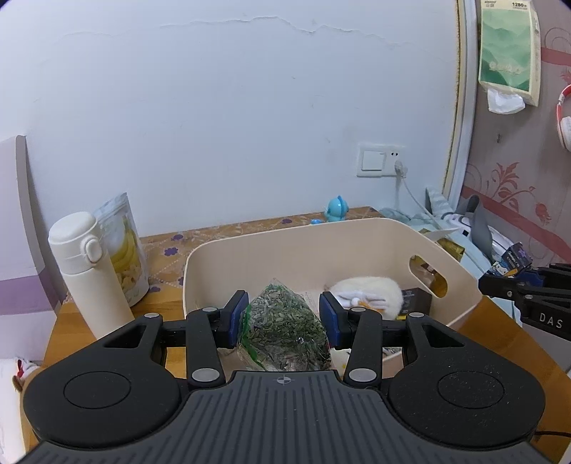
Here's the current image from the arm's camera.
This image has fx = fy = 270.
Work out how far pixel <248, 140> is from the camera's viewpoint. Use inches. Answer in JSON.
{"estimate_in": 20.9}

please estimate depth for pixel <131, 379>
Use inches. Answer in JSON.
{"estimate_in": 2.1}

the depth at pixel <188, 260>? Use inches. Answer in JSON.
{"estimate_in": 10.4}

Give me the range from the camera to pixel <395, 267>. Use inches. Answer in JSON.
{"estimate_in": 14.7}

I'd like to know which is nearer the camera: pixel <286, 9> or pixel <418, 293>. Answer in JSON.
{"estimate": "pixel <418, 293>"}

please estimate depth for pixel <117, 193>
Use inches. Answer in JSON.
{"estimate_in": 18.8}

